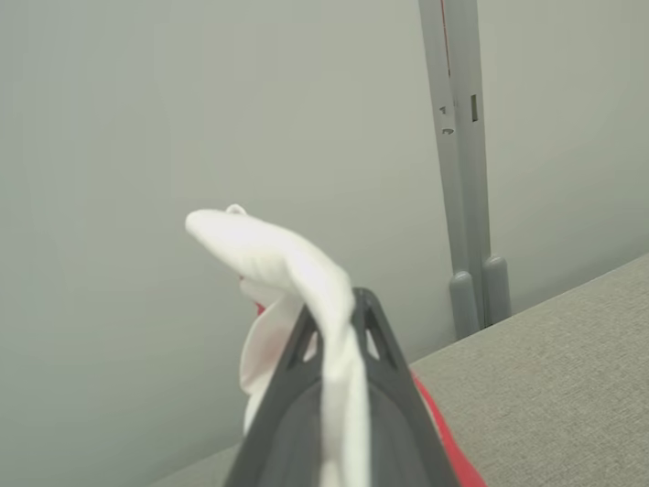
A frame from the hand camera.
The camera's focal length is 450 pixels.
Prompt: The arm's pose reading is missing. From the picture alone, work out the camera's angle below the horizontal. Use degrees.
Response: 24°.

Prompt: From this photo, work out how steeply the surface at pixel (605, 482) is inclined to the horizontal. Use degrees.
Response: 0°.

